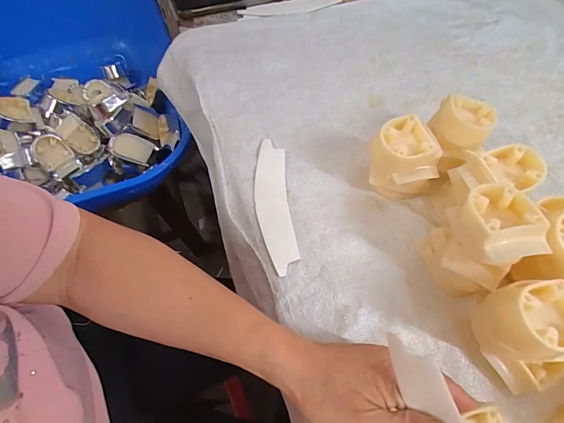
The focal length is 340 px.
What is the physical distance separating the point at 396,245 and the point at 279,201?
0.425 feet

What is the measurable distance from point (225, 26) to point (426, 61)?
0.926 feet

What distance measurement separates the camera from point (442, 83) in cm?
45.8

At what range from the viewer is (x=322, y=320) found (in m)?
0.31

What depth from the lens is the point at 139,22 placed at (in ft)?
2.36

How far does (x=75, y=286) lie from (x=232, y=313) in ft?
0.39

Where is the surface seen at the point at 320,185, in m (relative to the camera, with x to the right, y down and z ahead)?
(0.042, -0.028, 0.372)

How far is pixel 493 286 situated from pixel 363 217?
13.0 centimetres

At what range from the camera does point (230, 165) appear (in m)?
0.38

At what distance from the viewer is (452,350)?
30.4 centimetres

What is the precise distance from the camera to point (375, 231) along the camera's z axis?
1.164 ft

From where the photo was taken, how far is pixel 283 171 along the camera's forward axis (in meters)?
0.38

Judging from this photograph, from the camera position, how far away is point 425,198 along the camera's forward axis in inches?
14.93

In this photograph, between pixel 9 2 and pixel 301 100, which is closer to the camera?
pixel 301 100

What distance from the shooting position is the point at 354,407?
0.22 metres

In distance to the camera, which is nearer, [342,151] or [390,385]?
[390,385]

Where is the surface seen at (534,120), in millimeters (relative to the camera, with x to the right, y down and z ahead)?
(320, -116, 437)

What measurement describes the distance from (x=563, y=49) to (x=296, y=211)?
1.595 feet

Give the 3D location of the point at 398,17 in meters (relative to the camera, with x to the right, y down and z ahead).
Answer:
(0.178, -0.298, 0.523)

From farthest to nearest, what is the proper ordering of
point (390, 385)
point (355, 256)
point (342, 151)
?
1. point (342, 151)
2. point (355, 256)
3. point (390, 385)

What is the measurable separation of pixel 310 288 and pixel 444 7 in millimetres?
511

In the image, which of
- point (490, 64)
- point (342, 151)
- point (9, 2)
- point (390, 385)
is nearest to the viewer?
point (390, 385)

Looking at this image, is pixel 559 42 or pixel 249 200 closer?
pixel 249 200
